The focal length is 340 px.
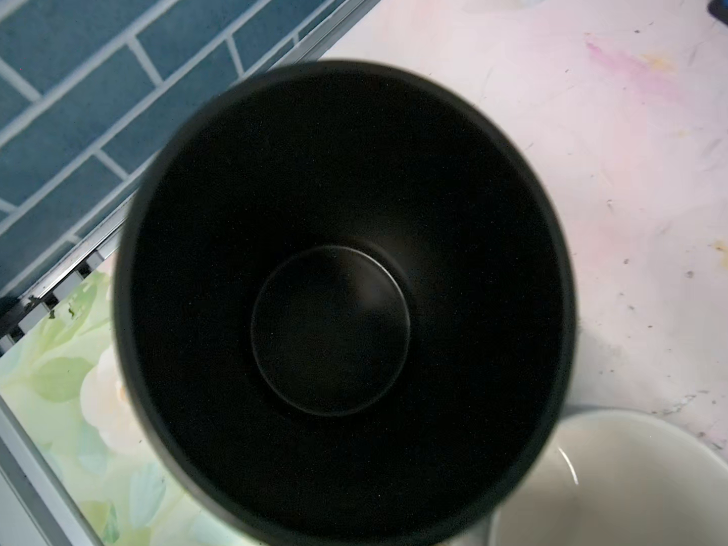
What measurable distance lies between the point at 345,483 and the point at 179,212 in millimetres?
70

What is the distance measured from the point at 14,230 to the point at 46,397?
12.0 cm

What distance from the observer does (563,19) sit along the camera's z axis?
0.874 feet

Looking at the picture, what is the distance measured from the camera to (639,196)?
0.771 ft

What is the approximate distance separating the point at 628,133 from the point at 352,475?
278mm

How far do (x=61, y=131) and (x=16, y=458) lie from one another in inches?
7.47

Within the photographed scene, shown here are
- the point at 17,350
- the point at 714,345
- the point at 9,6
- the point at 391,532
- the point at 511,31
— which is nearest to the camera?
the point at 391,532

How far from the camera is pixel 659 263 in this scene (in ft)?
0.736

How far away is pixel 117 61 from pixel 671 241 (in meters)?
0.373

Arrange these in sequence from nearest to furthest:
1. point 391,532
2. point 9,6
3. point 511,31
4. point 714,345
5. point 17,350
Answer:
point 391,532
point 9,6
point 17,350
point 714,345
point 511,31

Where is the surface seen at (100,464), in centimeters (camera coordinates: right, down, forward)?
(-14.7, 10.0, 17.7)

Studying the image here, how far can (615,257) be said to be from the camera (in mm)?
224

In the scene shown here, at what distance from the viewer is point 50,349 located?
0.191 meters

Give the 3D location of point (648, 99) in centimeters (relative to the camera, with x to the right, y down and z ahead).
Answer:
(19.5, -11.1, 25.3)

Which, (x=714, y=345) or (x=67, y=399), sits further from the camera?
(x=714, y=345)

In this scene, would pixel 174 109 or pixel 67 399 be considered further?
pixel 174 109

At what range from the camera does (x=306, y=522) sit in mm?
62

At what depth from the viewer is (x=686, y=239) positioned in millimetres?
229

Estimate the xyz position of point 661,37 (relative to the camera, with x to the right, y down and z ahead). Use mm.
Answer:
(211, -157, 265)

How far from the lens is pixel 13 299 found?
0.245m

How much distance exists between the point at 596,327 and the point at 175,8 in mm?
334

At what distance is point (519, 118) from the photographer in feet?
0.805

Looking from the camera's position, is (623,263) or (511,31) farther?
(511,31)
